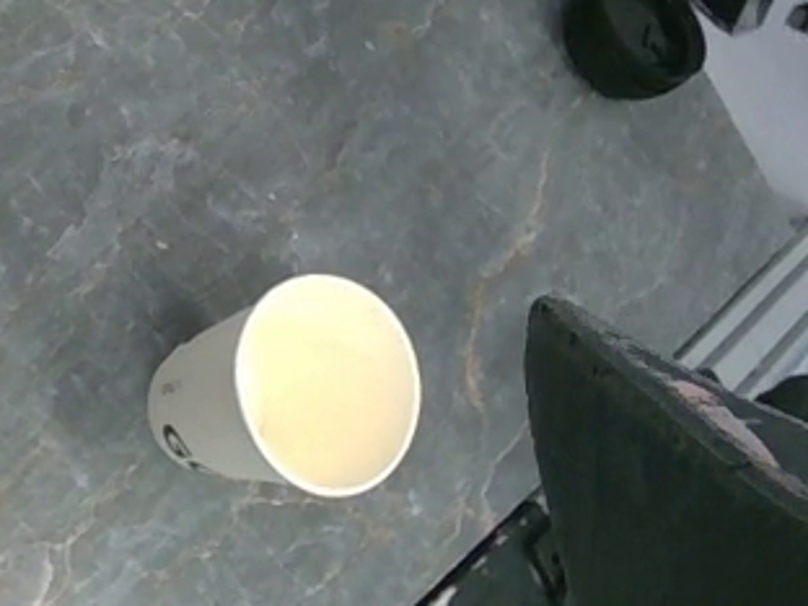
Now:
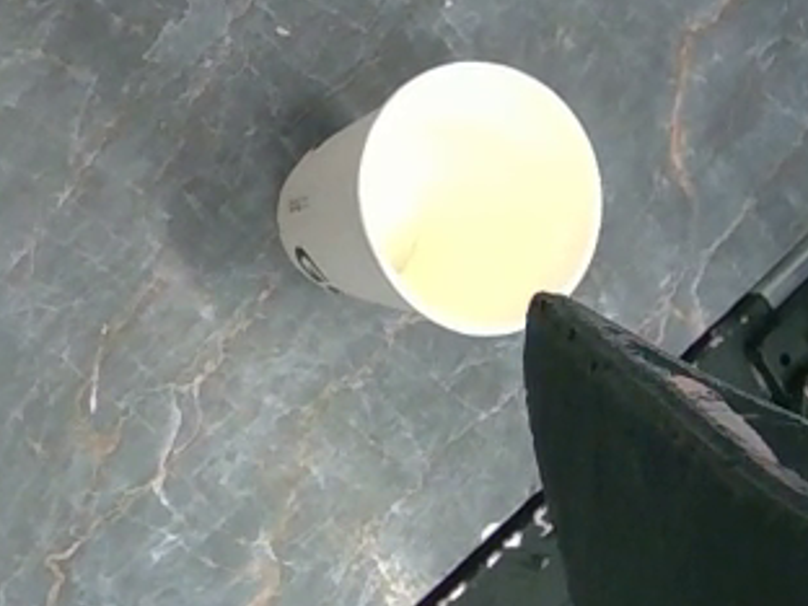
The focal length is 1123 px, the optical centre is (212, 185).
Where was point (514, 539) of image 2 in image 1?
out of view
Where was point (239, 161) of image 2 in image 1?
[119, 350]
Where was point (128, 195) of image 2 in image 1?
[23, 370]
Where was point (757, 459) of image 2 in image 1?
on the gripper
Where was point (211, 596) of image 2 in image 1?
out of view
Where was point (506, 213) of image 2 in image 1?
[343, 403]
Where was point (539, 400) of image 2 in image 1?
on the gripper
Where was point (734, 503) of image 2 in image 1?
on the gripper
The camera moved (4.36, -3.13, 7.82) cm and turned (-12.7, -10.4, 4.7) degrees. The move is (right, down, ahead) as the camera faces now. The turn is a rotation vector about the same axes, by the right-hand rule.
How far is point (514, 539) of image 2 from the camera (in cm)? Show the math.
In image 1: out of view, so can't triangulate
Depth ≈ 47.4 cm
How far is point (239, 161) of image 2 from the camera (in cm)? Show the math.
In image 1: (119, 350)
Lens distortion: small
With the camera's turn undone = (119, 350) rotated by (12.7, 10.4, -4.7) degrees = (327, 98)
Disparity in x = 327 − 239 = 88 px
Pixels from centre = 327 − 212 = 115 px
Depth = (focal length × move right − pixels from centre × move ahead) / disparity = (1123 × 4.36 − 115 × 7.82) / 88 = (4896.28 − 899.3) / 88 = 3996.98 / 88 = 45.4 cm
